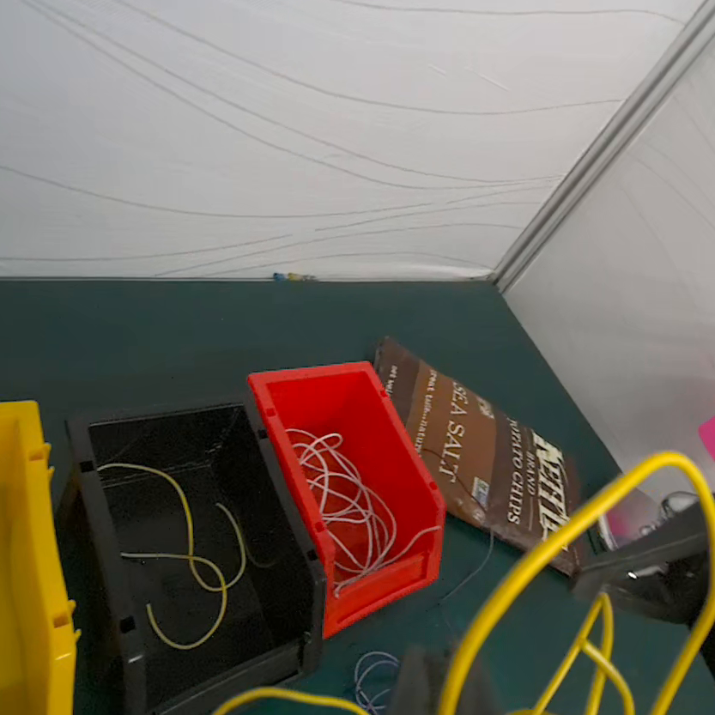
Prompt: Edge to edge, how wide is the black bin?
Response: around 11.7 centimetres

Prompt: What distance is the black bin from the camera at?
Response: around 43.7 centimetres

